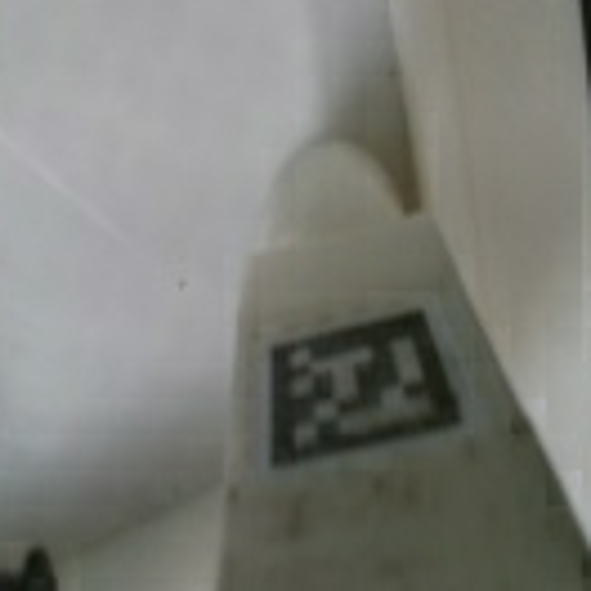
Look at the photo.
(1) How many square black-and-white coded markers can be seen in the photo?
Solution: There is one black-and-white coded marker.
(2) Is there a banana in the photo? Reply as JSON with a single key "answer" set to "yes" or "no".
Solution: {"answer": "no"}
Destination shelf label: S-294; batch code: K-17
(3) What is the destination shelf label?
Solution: The destination shelf label is S-294.
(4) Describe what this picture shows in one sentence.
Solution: A blurry close-up shows a pale, tapered piece with a rounded tip and a black-and-white square marker on it, against whitish surfaces.
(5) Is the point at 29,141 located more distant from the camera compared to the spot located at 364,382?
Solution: Yep.
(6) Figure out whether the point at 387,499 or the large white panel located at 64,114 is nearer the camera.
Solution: point at 387,499
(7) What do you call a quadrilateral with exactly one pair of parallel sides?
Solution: A trapezoid (or trapezium)
